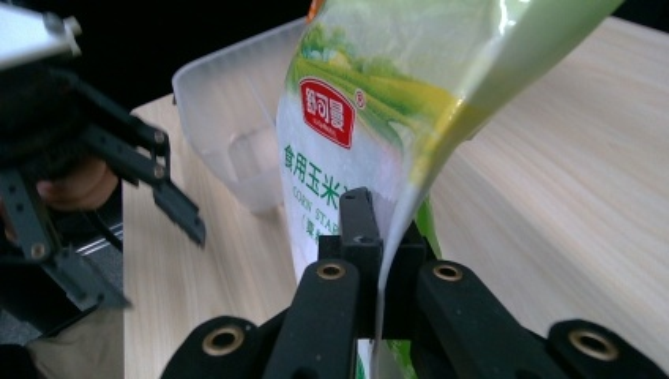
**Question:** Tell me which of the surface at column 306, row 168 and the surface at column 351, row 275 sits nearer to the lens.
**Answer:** surface at column 351, row 275

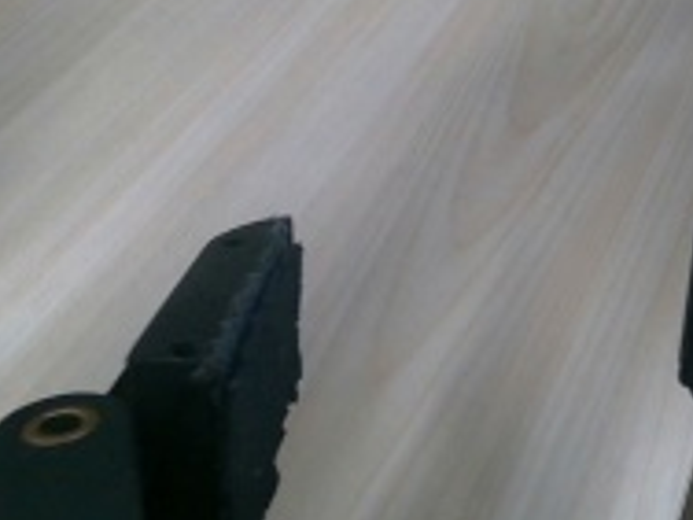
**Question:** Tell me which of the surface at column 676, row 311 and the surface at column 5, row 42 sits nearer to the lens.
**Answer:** surface at column 676, row 311

